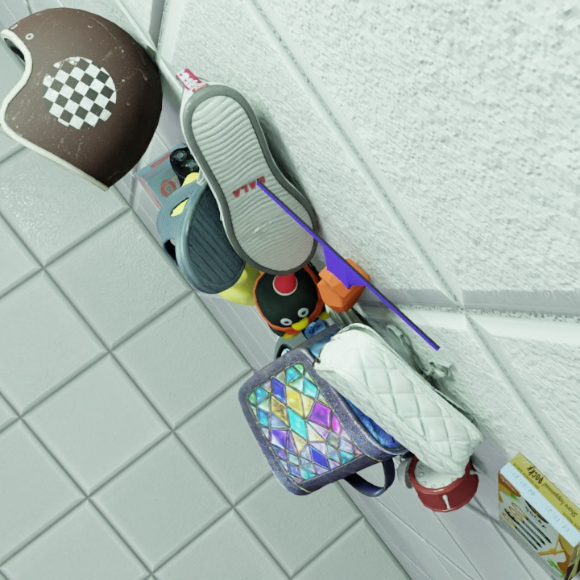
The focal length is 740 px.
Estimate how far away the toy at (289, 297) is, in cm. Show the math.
Edges: (281, 275), (293, 337)
Physical size across the line of sight: about 8.5 cm
Size in the image = sqrt((293 - 281)^2 + (337 - 275)^2) = 63 px
Depth = focal length * physical size / size in the image = 740 * 8.5 / 63 = 99.8 cm
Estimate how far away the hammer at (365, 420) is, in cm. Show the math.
Edges: (277, 343), (401, 445)
Physical size across the line of sight: about 23.4 cm
Size in the image = sqrt((401 - 277)^2 + (445 - 343)^2) = 161 px
Depth = focal length * physical size / size in the image = 740 * 23.4 / 161 = 107.6 cm
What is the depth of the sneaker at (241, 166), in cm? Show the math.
Edges: (183, 70), (298, 269)
Physical size across the line of sight: about 25.7 cm
Size in the image = sqrt((298 - 183)^2 + (269 - 70)^2) = 230 px
Depth = focal length * physical size / size in the image = 740 * 25.7 / 230 = 82.7 cm
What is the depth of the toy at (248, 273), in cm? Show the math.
Edges: (182, 184), (255, 303)
Physical size across the line of sight: about 20.5 cm
Size in the image = sqrt((255 - 182)^2 + (303 - 184)^2) = 140 px
Depth = focal length * physical size / size in the image = 740 * 20.5 / 140 = 108.4 cm
